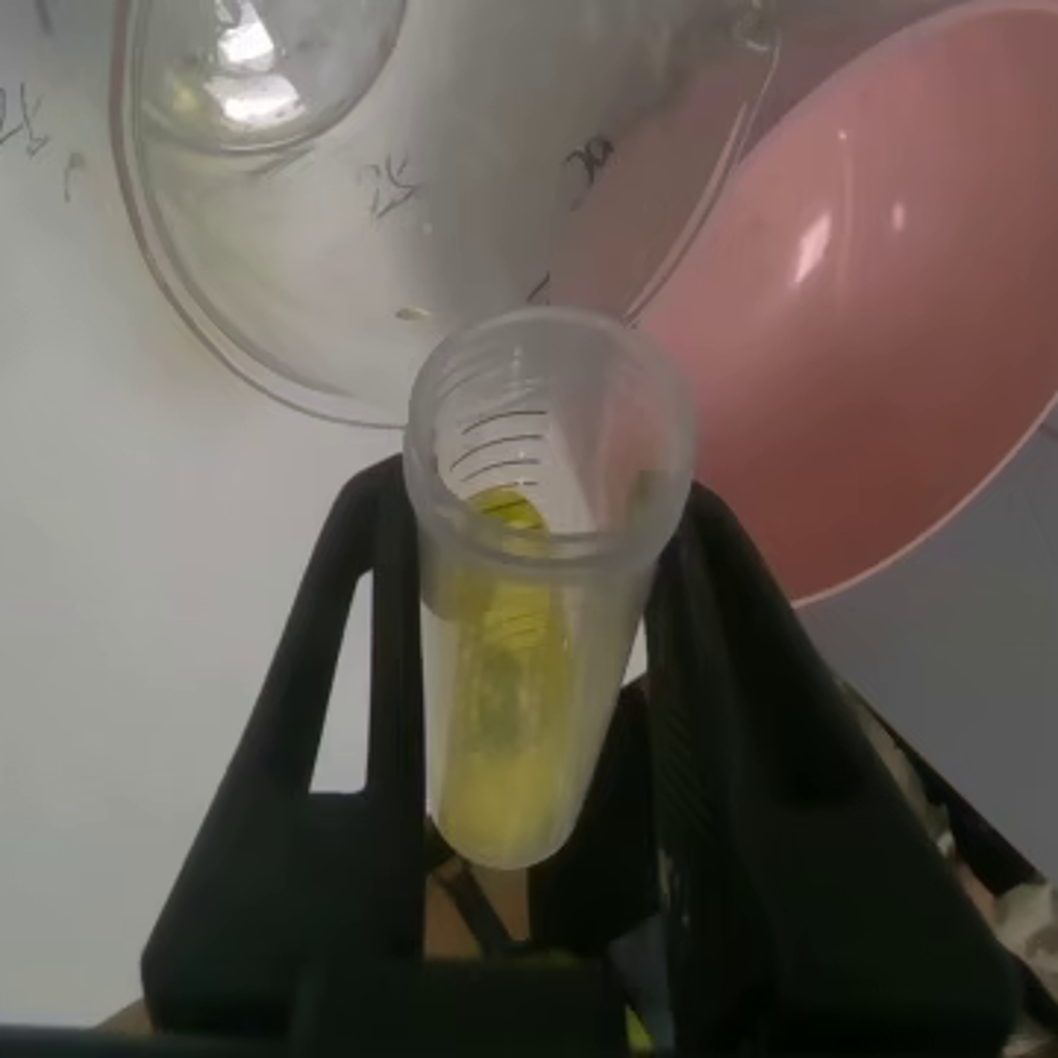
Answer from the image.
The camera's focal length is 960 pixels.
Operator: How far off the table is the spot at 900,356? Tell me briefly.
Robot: Measured up from the table, the spot at 900,356 is at 3.9 cm.
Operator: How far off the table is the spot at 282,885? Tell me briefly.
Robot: Measured up from the table, the spot at 282,885 is at 16.8 cm.
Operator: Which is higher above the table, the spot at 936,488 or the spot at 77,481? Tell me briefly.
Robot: The one that's higher is the spot at 936,488.
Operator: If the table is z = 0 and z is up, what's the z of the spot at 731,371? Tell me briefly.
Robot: Measured up from the table, the spot at 731,371 is at 1.6 cm.
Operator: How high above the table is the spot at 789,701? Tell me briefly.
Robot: Measured up from the table, the spot at 789,701 is at 16.9 cm.
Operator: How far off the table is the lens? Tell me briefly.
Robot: The camera is 20.8 cm above the table.
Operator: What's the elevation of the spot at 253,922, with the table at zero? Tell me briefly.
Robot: Relative to the table, the height of the spot at 253,922 is 17.0 cm.
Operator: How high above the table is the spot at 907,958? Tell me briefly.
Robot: The spot at 907,958 is 19.3 cm above the table.
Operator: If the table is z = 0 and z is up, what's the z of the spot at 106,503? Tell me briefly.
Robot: The spot at 106,503 is 0.0 cm above the table.
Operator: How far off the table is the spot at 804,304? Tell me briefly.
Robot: Measured up from the table, the spot at 804,304 is at 1.9 cm.
